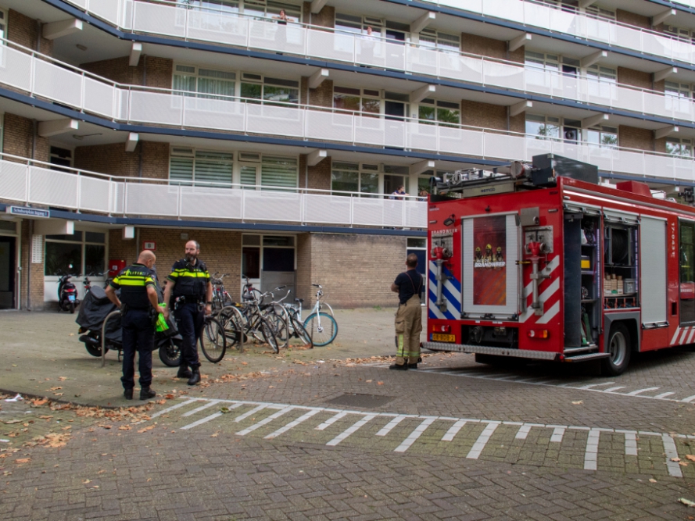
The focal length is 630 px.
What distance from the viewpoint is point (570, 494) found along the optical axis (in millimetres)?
4263

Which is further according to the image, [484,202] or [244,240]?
[244,240]

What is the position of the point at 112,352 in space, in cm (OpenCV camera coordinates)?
(-391, 154, 1053)

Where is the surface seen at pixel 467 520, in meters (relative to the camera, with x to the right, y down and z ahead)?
(0.73, 1.59, 3.83)

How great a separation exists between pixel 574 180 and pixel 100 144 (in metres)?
17.1

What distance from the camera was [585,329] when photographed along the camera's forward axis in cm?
858

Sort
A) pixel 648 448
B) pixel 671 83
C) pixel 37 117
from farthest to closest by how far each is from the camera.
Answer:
pixel 671 83
pixel 37 117
pixel 648 448

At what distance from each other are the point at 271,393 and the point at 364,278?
14.2m

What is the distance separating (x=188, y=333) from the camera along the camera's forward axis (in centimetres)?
819

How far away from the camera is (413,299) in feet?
31.7

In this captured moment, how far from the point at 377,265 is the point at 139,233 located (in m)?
7.98

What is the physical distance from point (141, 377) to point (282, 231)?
1461 cm

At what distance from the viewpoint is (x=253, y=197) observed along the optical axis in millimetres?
20326

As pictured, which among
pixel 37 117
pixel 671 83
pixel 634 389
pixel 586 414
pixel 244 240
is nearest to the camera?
pixel 586 414

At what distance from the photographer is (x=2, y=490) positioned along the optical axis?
4347 mm

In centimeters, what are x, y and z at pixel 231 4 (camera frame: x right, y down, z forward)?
(-405, -898, 2210)

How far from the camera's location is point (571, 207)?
27.0 feet

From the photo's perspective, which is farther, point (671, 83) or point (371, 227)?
point (671, 83)

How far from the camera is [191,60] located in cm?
2127

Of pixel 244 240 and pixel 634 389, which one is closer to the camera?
pixel 634 389

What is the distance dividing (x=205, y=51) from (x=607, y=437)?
1836cm

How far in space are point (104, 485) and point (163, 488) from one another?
17.3 inches

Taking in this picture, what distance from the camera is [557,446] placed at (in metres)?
5.35
